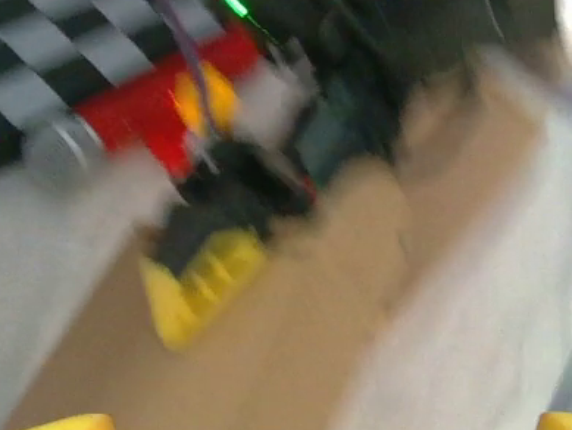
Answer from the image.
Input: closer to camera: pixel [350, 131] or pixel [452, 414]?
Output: Pixel [350, 131]
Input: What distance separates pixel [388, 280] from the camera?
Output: 43.2cm
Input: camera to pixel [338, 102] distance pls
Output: 27.8cm
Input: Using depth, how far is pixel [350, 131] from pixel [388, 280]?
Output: 18.6cm
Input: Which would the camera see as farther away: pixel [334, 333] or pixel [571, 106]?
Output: Pixel [571, 106]
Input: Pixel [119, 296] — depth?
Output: 41.8cm
